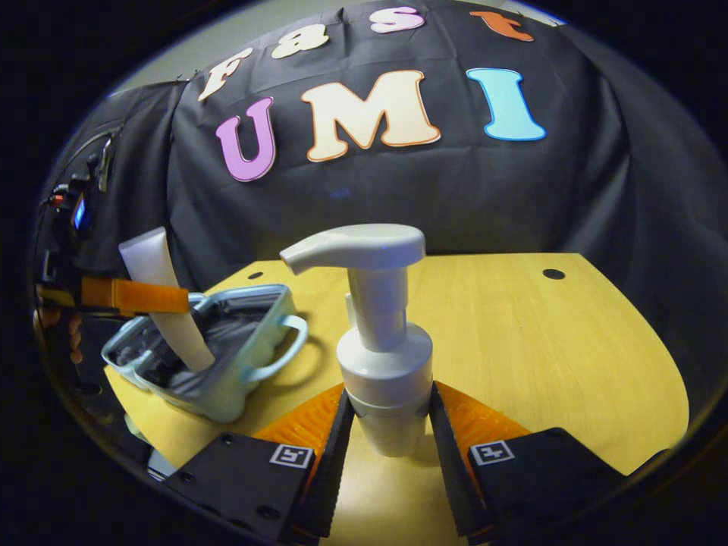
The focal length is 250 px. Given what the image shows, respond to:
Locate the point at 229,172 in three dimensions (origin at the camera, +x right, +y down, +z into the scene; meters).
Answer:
(-0.499, -0.411, 0.711)

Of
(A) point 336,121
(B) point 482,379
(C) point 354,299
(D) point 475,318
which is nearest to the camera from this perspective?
(C) point 354,299

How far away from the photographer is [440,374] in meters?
0.274

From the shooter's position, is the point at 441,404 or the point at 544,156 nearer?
the point at 441,404

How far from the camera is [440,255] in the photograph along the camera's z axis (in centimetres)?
66.0

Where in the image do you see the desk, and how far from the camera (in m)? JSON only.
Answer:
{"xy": [550, 356], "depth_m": 0.238}

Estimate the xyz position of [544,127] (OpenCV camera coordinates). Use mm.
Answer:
(464, -456, 395)

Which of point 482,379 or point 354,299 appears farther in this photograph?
point 482,379

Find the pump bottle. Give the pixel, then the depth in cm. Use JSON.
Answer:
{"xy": [383, 356], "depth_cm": 9.3}

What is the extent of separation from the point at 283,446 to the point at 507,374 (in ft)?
0.929

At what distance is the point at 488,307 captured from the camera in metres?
0.385

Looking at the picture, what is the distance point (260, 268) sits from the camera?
2.772ft

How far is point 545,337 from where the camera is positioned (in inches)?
10.82

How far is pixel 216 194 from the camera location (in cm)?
77.0

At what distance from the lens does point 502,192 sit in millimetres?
524

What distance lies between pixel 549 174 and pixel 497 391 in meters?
0.616

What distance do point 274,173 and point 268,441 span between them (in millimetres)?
792

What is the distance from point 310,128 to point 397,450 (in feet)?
2.617

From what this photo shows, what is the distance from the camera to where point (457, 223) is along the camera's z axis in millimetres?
606
